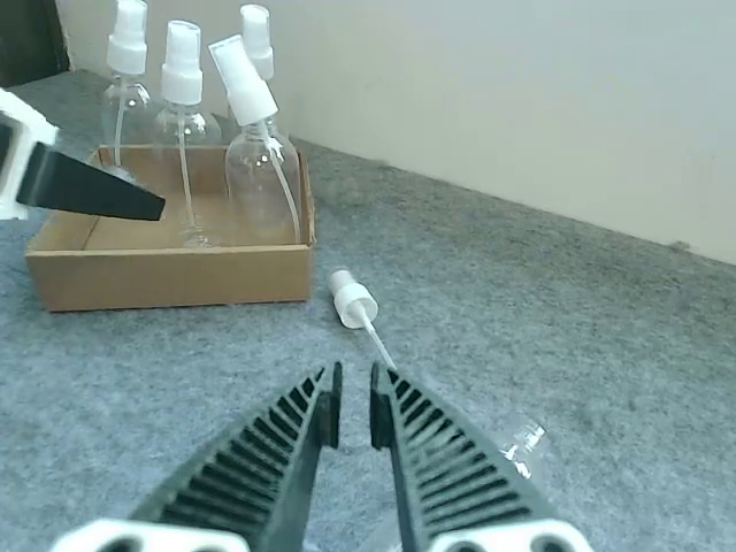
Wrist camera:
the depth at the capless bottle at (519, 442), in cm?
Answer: 25.1 centimetres.
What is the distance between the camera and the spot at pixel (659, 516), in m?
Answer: 0.225 metres.
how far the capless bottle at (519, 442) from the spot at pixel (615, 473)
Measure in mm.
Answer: 45 millimetres.
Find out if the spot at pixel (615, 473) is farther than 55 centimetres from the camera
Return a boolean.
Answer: False
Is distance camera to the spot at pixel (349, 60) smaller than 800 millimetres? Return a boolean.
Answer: True
